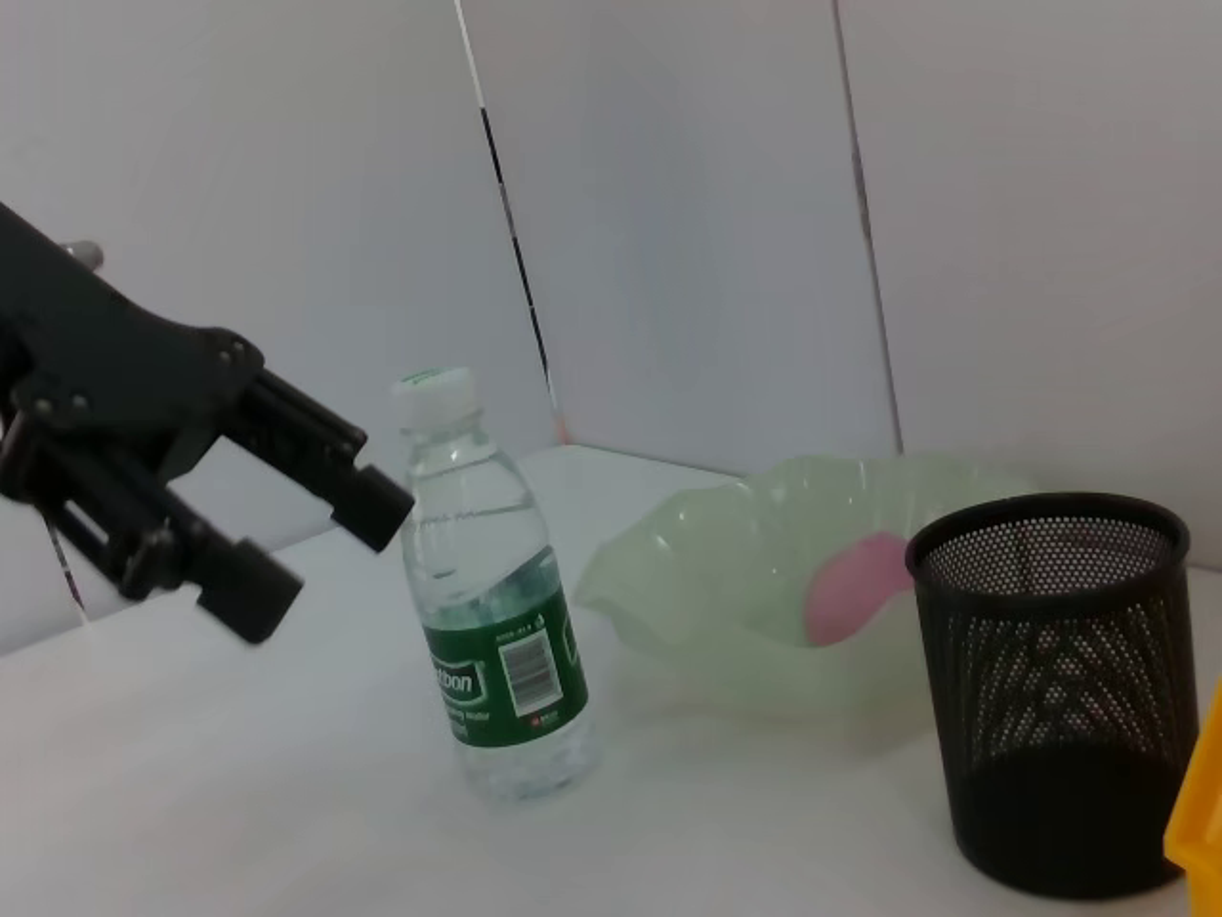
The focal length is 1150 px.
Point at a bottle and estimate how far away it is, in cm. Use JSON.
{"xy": [478, 553], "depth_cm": 44.8}
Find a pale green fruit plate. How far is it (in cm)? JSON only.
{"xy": [701, 583], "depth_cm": 59.1}
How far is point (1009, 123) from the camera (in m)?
0.542
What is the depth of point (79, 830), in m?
0.530
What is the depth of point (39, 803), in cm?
56.4
